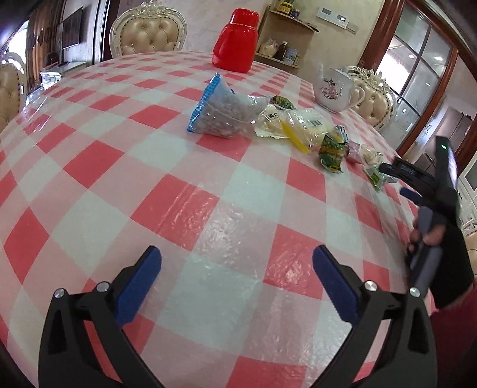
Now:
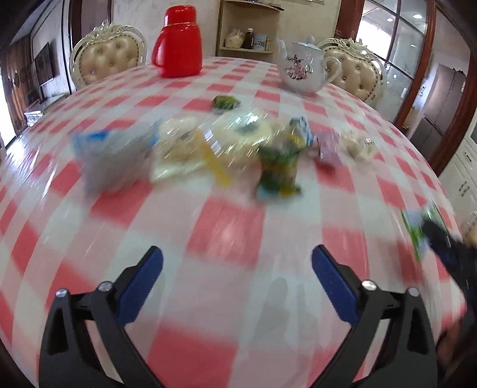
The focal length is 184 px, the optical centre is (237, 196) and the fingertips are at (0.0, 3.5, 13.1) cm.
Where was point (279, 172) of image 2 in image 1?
[334, 153]
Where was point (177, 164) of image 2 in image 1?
[269, 131]
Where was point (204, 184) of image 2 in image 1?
[286, 150]
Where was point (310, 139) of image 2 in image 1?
[346, 141]
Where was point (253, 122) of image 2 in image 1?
[318, 119]
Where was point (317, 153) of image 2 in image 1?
[346, 152]
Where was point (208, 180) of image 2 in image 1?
[288, 148]
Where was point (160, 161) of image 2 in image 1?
[258, 125]
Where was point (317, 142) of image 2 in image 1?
[348, 144]
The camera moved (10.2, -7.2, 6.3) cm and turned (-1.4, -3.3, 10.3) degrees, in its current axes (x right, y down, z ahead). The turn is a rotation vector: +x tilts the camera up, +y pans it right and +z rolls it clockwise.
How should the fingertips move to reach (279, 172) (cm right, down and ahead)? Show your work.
Match in image 1: (334, 153)
Lens distortion: too large to triangulate
Estimated depth ≈ 16.2 cm
Right of the camera = (x − centre x) × depth / focal length = (279 − 237) × 16.2 / 184 = 3.7 cm
Down from the camera = (y − centre y) × depth / focal length = (172 − 196) × 16.2 / 184 = -2.1 cm
From the fingertips = (right, down, depth) − fingertips = (3.7, -2.1, 16.2) − (0.0, 3.5, 13.1) = (3.7, -5.6, 3.1) cm
Between the fingers? no
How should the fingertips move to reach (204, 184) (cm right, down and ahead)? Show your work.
Match in image 1: (286, 150)
Lens distortion: small
With the camera's turn undone = (286, 150) rotated by (1.4, 3.3, -10.3) degrees = (288, 135)
Disparity in x = 288 − 204 = 84 px
Pixels from centre = 288 − 237 = 51 px
Depth = (focal length × move right − pixels from centre × move ahead) / disparity = (184 × 10.2 − 51 × 6.3) / 84 = (1876.8 − 321.3) / 84 = 1555.5 / 84 = 18.5 cm
Right of the camera = (x − centre x) × depth / focal length = (204 − 237) × 18.5 / 184 = -3.3 cm
Down from the camera = (y − centre y) × depth / focal length = (184 − 196) × 18.5 / 184 = -1.2 cm
From the fingertips = (right, down, depth) − fingertips = (-3.3, -1.2, 18.5) − (0.0, 3.5, 13.1) = (-3.3, -4.7, 5.4) cm
Between the fingers? no
